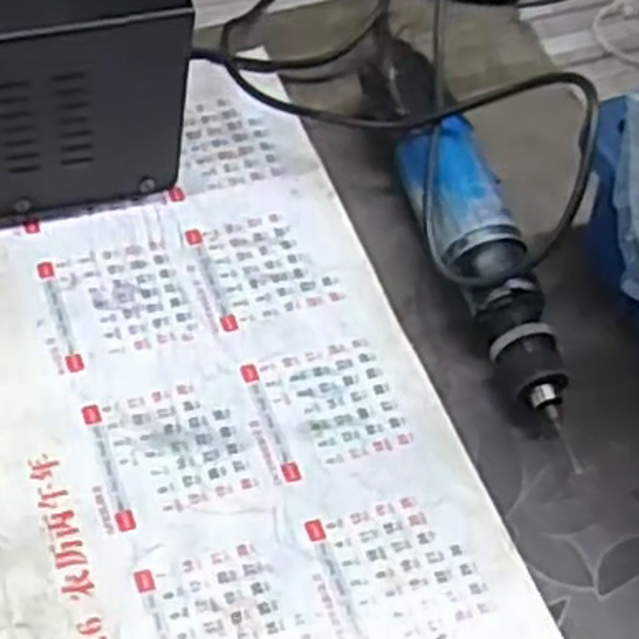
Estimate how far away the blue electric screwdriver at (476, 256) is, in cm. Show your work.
Opposite edges: (380, 35), (576, 474)
True size parallel to the image plane: about 22.1 cm
Size in the image = sqrt((576 - 380)^2 + (474 - 35)^2) = 481 px
Focal length: about 1070 px
Depth = focal length * true size / size in the image = 1070 * 22.1 / 481 = 49.2 cm
